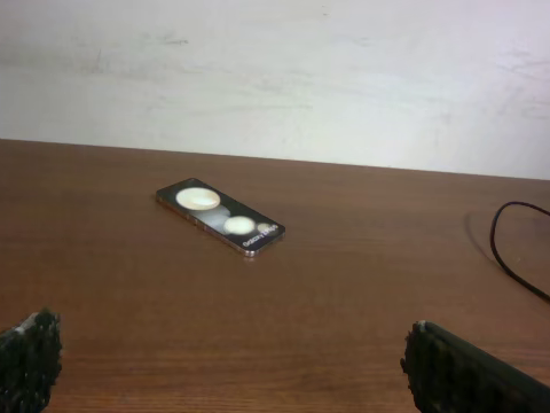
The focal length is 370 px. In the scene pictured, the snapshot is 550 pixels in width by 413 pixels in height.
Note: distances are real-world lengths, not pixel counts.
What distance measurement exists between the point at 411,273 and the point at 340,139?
11.36 inches

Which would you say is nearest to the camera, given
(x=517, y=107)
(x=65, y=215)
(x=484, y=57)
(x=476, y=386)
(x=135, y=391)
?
(x=476, y=386)

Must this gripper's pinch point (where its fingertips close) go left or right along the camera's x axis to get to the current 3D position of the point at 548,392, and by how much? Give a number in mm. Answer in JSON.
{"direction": "right", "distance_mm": 55}

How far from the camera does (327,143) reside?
0.641 m

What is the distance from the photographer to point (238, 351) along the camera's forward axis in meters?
0.295

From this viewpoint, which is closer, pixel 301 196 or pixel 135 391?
pixel 135 391

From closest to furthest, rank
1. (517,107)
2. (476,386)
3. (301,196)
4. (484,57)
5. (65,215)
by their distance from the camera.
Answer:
(476,386)
(65,215)
(301,196)
(484,57)
(517,107)

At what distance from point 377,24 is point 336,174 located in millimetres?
228

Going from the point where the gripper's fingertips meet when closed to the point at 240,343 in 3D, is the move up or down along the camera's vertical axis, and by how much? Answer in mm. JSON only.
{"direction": "down", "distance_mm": 78}

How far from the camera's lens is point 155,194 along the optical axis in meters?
0.482

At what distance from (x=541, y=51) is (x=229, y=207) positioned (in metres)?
0.540

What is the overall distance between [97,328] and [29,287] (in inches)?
3.30

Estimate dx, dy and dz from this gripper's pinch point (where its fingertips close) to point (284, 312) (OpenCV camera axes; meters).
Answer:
(0.018, 0.062, 0.245)

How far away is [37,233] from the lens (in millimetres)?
376

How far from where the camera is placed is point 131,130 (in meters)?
0.580

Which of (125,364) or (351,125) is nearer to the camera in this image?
(125,364)

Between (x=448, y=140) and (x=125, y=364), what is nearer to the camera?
(x=125, y=364)

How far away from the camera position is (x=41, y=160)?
515 millimetres

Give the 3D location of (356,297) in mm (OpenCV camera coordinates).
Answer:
(79, 89, 373)

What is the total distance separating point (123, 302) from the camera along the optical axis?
31.7 cm

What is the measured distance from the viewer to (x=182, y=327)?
0.306 meters

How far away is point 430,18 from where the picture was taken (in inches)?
21.99

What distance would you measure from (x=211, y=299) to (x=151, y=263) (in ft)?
0.253

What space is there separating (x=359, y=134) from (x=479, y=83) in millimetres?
200

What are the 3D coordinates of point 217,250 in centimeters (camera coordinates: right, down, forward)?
(-6.4, 4.8, 40.3)

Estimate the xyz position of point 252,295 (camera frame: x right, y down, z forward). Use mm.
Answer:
(-22, 84, 352)

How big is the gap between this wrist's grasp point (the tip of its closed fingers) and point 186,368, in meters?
0.208
